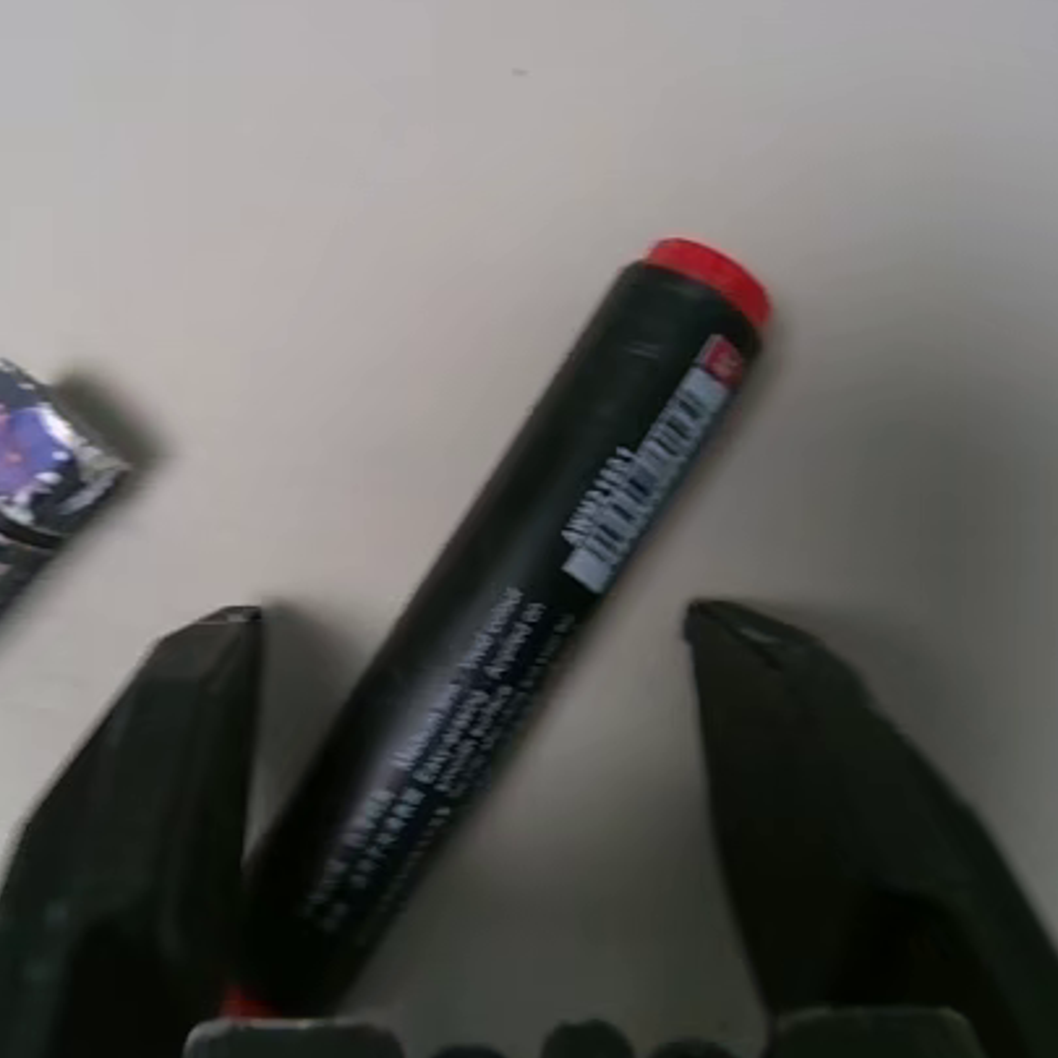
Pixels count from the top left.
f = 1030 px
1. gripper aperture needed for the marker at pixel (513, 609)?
17 millimeters
